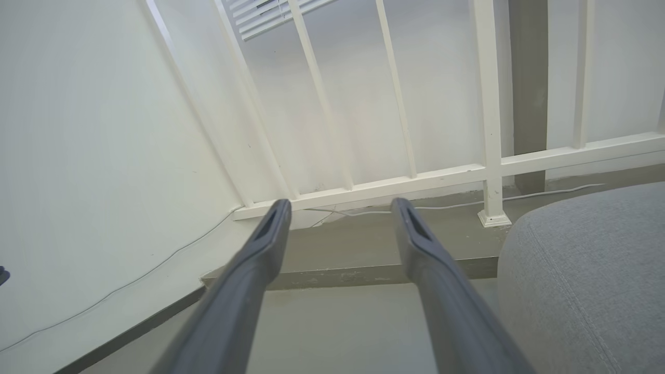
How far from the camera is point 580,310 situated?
0.773 feet

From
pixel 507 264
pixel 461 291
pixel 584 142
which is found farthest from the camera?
pixel 584 142

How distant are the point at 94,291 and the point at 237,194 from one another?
0.524 meters

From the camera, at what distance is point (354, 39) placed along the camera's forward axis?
80.8cm

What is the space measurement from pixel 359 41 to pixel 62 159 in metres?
0.924

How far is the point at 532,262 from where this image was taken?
0.318 metres

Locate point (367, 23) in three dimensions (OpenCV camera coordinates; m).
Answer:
(0.110, -0.508, 0.779)

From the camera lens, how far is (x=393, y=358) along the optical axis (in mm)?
548

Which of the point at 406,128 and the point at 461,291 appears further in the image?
the point at 406,128

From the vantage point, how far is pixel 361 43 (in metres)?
0.809

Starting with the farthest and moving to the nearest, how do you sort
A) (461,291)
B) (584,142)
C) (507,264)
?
(584,142) > (507,264) > (461,291)

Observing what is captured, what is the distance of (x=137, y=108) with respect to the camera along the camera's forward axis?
2.376ft

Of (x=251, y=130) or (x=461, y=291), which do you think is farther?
(x=251, y=130)

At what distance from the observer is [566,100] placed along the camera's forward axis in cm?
69.6

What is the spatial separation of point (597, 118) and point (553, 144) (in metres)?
0.126

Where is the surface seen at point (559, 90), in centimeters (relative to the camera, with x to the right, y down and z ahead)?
(64.3, -27.3, 68.9)

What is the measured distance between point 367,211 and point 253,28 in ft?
2.403

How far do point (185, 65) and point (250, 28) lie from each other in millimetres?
228

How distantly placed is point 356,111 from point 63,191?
914mm

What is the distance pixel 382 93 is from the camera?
0.865m

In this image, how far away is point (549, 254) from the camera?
0.301 m

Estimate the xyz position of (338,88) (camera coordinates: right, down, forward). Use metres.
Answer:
(0.025, -0.345, 0.889)

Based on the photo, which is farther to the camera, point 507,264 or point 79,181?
point 79,181
